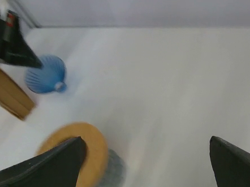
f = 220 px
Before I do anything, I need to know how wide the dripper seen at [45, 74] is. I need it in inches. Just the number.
3.5
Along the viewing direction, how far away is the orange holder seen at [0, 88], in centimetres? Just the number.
52.2
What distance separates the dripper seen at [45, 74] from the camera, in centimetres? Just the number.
51.2
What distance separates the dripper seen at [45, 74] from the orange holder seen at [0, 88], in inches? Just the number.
4.6
